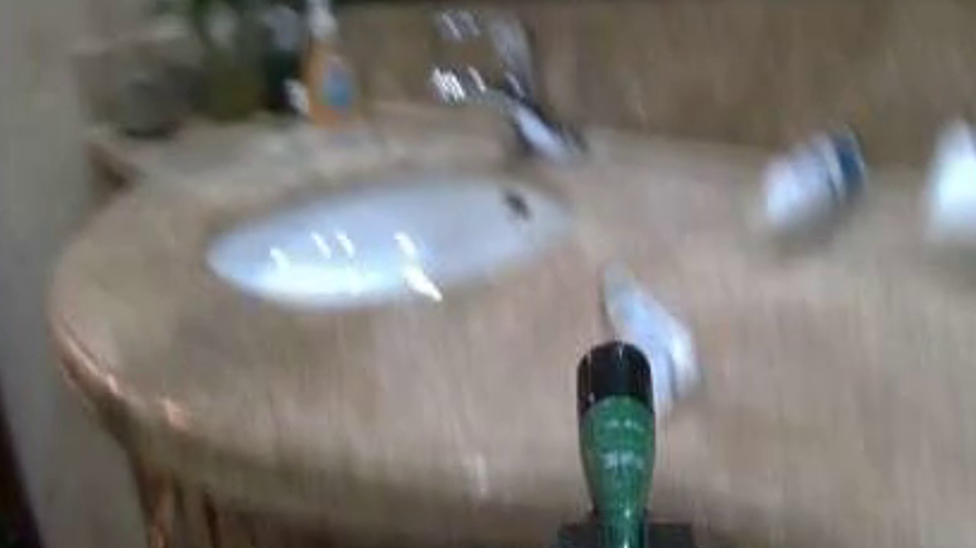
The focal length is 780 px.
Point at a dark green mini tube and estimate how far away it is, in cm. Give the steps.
Position in the image: (615, 415)
Edges: (589, 489), (649, 489)
Size in pixels = 649 - 589 = 60 px
Physical size ≈ 1.6 cm
Distance from the camera = focal length * physical size / size in pixels = 780 * 1.6 / 60 = 20.8 cm
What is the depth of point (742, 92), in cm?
76.8
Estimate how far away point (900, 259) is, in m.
0.507
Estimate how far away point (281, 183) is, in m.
0.997
